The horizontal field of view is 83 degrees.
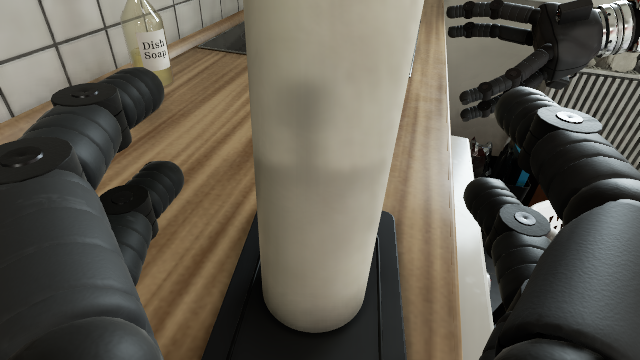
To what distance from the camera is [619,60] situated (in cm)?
151.9

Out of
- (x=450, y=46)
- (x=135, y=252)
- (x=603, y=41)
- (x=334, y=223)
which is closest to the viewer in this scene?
(x=135, y=252)

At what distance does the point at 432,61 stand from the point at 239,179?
0.62 meters

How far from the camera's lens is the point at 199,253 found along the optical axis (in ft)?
1.17

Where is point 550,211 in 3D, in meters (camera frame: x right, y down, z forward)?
(0.691, 0.094, 1.094)

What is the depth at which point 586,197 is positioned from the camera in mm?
76

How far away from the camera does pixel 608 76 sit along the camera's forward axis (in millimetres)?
1569

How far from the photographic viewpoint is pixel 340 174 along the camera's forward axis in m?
0.20

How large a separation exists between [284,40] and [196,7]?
0.84 m

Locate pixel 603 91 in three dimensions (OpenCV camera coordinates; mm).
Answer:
(1236, -386, 1591)

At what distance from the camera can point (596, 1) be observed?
1493 millimetres

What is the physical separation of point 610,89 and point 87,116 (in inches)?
79.72

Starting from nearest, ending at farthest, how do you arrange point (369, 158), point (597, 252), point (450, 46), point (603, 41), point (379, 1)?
point (597, 252)
point (379, 1)
point (369, 158)
point (603, 41)
point (450, 46)

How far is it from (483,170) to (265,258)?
1544mm

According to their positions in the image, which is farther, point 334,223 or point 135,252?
point 334,223

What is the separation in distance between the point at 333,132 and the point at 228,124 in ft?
1.38

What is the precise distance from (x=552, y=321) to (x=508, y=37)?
55.0 cm

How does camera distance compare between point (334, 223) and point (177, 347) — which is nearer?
point (334, 223)

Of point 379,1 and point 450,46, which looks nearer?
point 379,1

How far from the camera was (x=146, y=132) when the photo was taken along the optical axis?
21.15 inches

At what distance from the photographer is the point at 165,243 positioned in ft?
1.20

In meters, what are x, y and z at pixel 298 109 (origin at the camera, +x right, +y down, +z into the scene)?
(-0.010, -0.034, 0.176)

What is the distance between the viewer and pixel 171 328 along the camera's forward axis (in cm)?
29.3
